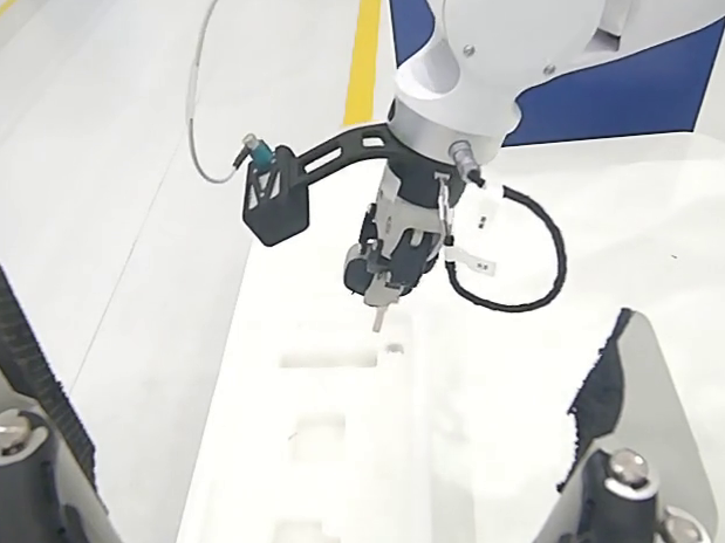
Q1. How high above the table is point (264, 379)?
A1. Approx. 1.1 in.

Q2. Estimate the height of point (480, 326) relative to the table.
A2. Approx. 0.0 in.

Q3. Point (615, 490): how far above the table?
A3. Approx. 15.3 in.

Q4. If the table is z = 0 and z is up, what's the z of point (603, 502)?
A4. Approx. 15.3 in.

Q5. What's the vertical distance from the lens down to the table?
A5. Approx. 18.8 in.

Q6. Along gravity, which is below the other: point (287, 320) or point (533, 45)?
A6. Point (287, 320).

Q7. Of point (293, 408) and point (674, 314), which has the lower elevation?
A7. Point (674, 314).

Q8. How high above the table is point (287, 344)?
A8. Approx. 1.0 in.

